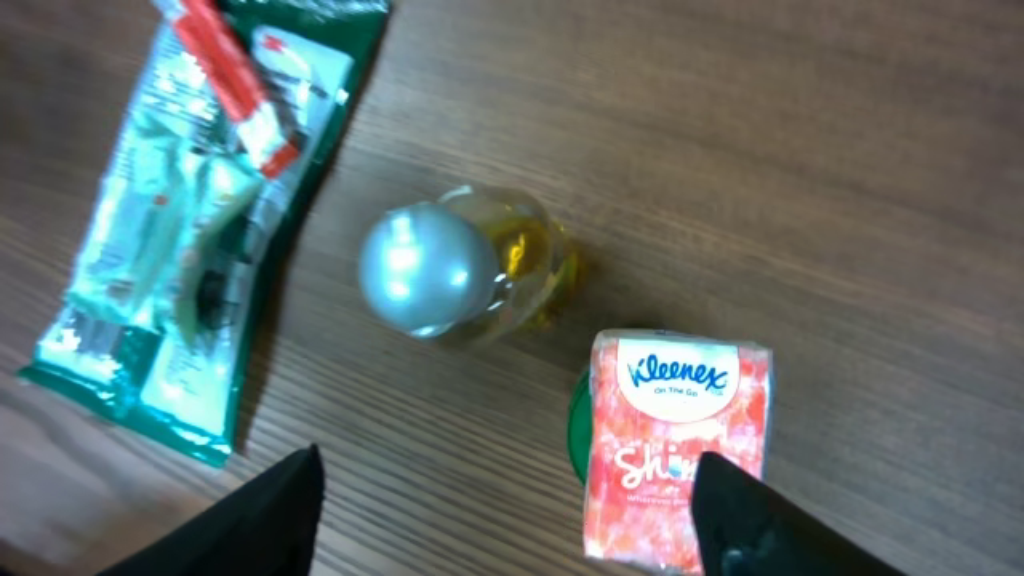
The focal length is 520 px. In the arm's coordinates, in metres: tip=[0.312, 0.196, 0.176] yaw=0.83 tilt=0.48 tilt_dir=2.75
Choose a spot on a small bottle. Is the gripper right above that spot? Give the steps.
Small bottle: at (456, 264)
Spot straight below the gripper: (568, 358)
Offset right in the image ≈ -0.017 m
Offset up in the image ≈ 0.041 m
Image right, in the arm's axes = (cos(yaw), sin(yaw)) = (cos(0.83), sin(0.83)) = (0.675, 0.738)
Image up, in the arm's axes = (-sin(yaw), cos(yaw)) = (-0.738, 0.675)
Move = offset right * image right + offset up * image up = -0.017 * (0.675, 0.738) + 0.041 * (-0.738, 0.675) = (-0.042, 0.015) m
Goal = tip + move = (0.312, 0.196) + (-0.042, 0.015) = (0.270, 0.211) m
Length of the move = sqrt((-0.042)^2 + 0.015^2) = 0.045 m
Lined up (within 0.02 m)? 0.045 >= 0.02, so no
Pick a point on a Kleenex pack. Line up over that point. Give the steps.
Kleenex pack: at (672, 452)
Spot straight below the gripper: (568, 358)
Offset right in the image ≈ 0.040 m
Offset up in the image ≈ -0.015 m
Image right, in the arm's axes = (cos(yaw), sin(yaw)) = (cos(0.83), sin(0.83)) = (0.675, 0.738)
Image up, in the arm's axes = (-sin(yaw), cos(yaw)) = (-0.738, 0.675)
Move = offset right * image right + offset up * image up = 0.040 * (0.675, 0.738) + (-0.015) * (-0.738, 0.675) = (0.038, 0.019) m
Goal = tip + move = (0.312, 0.196) + (0.038, 0.019) = (0.350, 0.215) m
Length of the move = sqrt(0.038^2 + 0.019^2) = 0.042 m
Lined up to begin with (within 0.02 m)? 0.042 >= 0.02, so no
